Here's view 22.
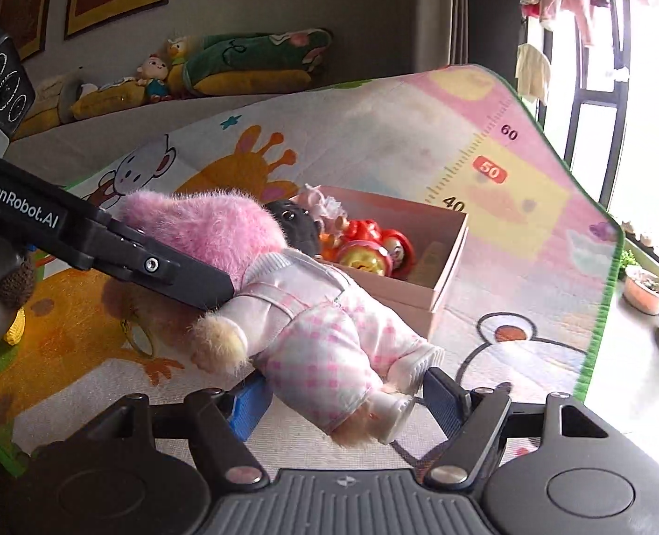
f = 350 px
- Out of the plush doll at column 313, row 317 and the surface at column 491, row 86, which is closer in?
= plush doll at column 313, row 317
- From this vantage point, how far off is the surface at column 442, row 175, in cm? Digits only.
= 51.0
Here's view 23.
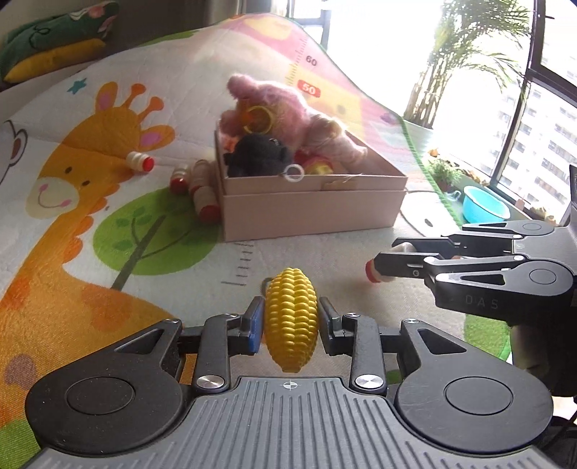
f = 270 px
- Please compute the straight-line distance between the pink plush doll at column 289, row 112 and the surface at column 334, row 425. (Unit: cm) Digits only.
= 27.3
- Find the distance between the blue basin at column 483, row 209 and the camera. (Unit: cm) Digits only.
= 137.3
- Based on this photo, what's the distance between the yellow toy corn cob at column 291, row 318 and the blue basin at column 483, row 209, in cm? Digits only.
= 175.7
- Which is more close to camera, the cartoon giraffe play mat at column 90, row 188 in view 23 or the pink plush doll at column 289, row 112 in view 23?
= pink plush doll
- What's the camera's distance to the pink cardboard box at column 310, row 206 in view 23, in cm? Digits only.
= 26.0
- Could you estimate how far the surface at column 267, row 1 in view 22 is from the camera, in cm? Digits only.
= 112.0
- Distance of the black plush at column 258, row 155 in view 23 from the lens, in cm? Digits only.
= 23.1
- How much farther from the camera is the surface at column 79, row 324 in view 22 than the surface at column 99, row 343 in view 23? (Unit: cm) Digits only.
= 13.0
